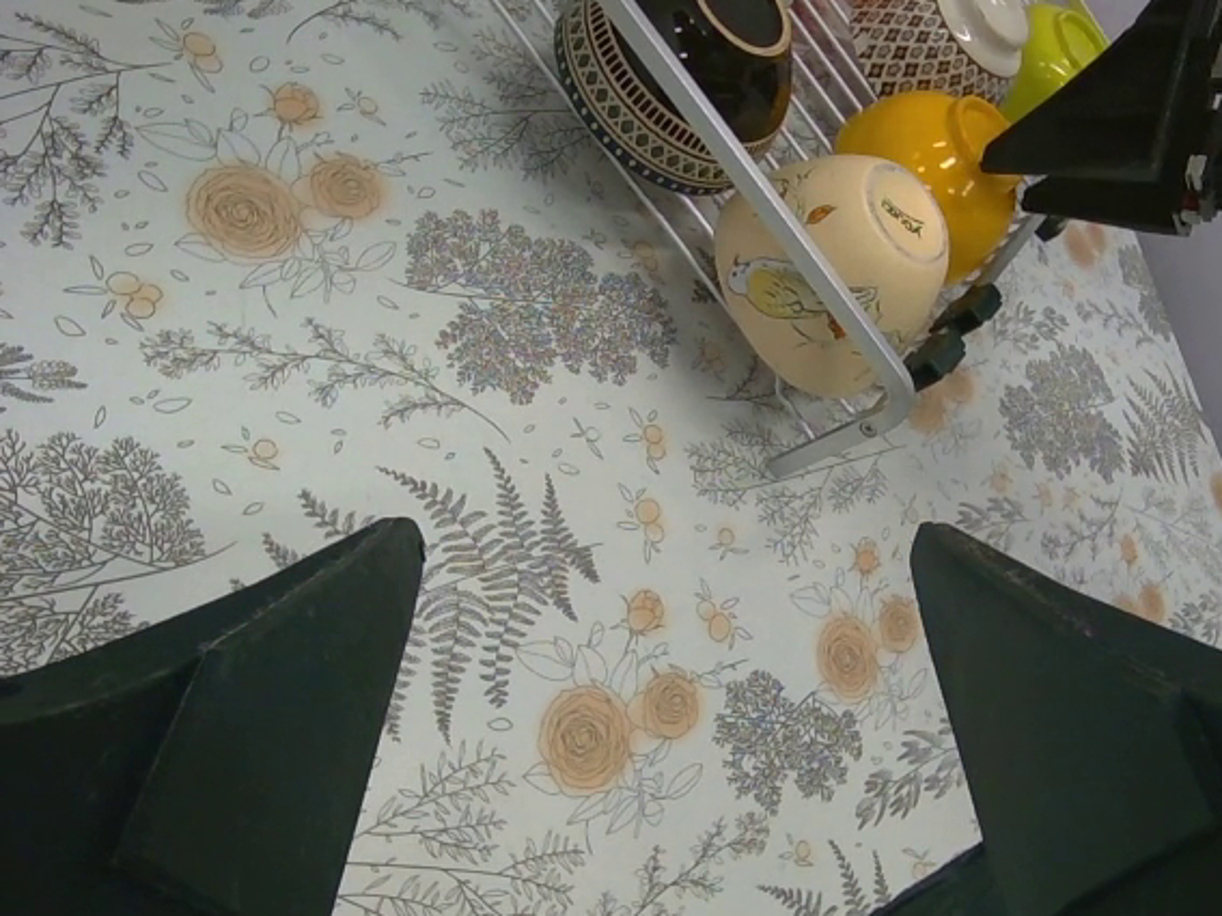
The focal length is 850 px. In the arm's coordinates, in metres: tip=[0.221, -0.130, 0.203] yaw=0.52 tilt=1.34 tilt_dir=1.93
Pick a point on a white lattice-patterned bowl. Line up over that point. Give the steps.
White lattice-patterned bowl: pixel (927, 24)
Where the gripper would land: (366, 666)
Offset right in the picture ≈ 0.230 m
Offset up in the picture ≈ 0.359 m
Picture right, in the arm's axes = (cos(yaw), sin(yaw)) = (cos(0.52), sin(0.52)) = (0.868, 0.497)
Picture up, in the arm's axes = (-sin(yaw), cos(yaw)) = (-0.497, 0.868)
Move = offset right × picture right + offset up × picture up = 0.230 × (0.868, 0.497) + 0.359 × (-0.497, 0.868) = (0.021, 0.426) m
New position = tip + move = (0.221, -0.130) + (0.021, 0.426) = (0.242, 0.296) m
Distance to move = √(0.021² + 0.426²) = 0.427 m
Lined up to begin with (within 0.02 m)? 0.427 ≥ 0.02, so no
